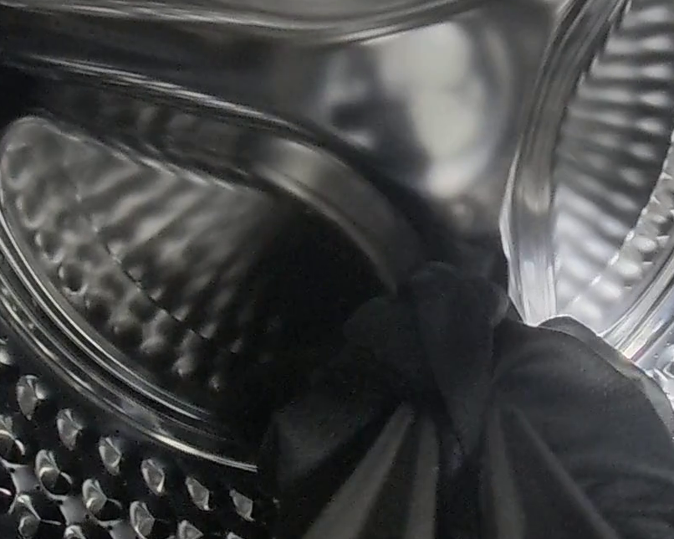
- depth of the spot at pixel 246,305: 253 mm
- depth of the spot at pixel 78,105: 192 mm
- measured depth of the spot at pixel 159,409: 267 mm
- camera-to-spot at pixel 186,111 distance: 186 mm
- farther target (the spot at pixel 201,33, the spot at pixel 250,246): the spot at pixel 250,246
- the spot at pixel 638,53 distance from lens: 192 mm
